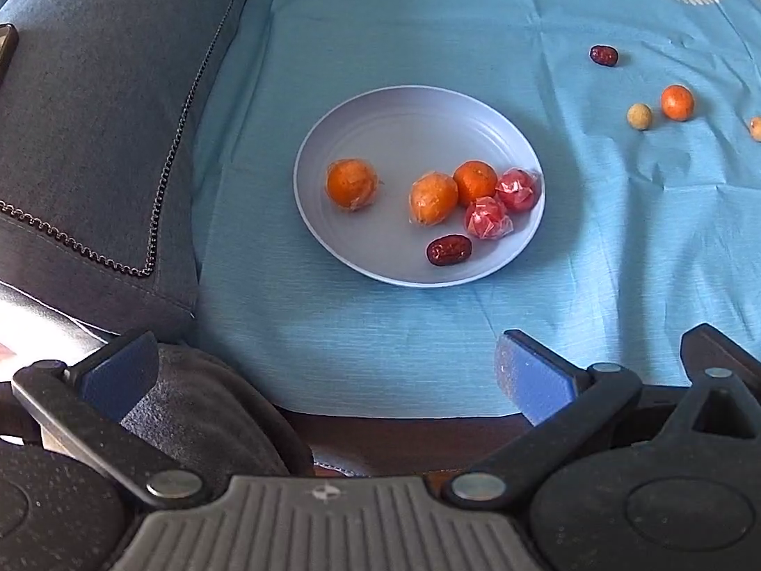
Is the pale lilac round plate located at [394, 113] under 0.12 m across?
a. No b. Yes
a
quick one: in the image, would the dark red date go down or up to get to the pale lilac round plate located at [394, 113]?
a. up b. down
a
